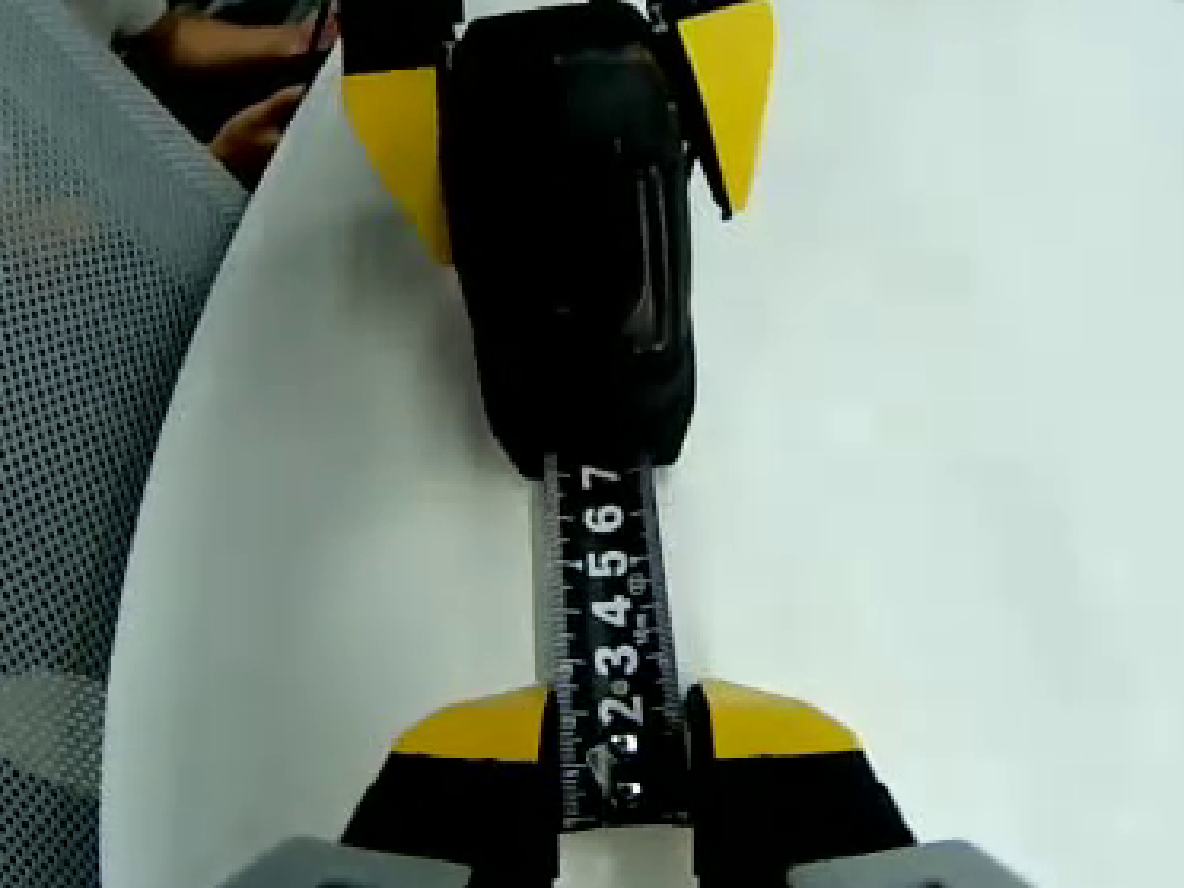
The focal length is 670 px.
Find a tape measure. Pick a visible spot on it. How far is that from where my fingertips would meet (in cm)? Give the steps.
Where the fingertips would meet: at (648, 681), depth ~ 12.5 cm
Tape measure: at (615, 692), depth ~ 10.8 cm
Ahead = object depth - fingertip depth = 10.8 - 12.5 = -1.7 cm
Right of the fingertips ~ -0.6 cm
Down from the fingertips ~ -0.6 cm
Distance = sqrt(ahead**2 + right**2 + down**2) = sqrt((-1.7)**2 + (-0.6)**2 + (-0.6)**2) = 1.9 cm
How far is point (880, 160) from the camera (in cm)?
22.1
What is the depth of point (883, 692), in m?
0.12
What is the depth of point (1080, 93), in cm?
26.1
